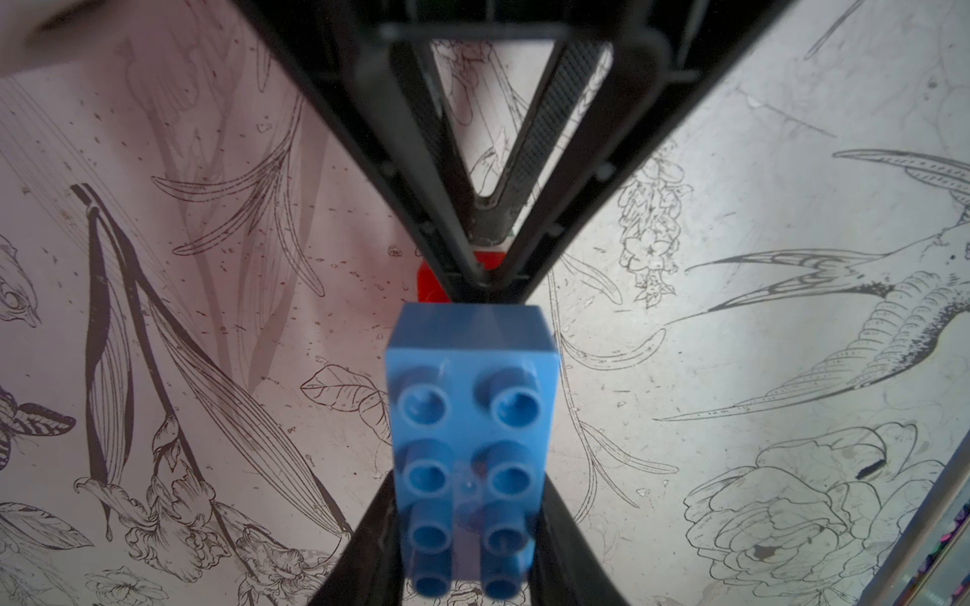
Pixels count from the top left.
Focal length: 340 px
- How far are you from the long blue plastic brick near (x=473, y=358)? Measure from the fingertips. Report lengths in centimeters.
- I'd put it at 5.4 centimeters.
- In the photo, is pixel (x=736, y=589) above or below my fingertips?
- Pixel (x=736, y=589) appears below the fingertips in the photo.
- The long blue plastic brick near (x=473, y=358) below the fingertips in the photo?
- No.
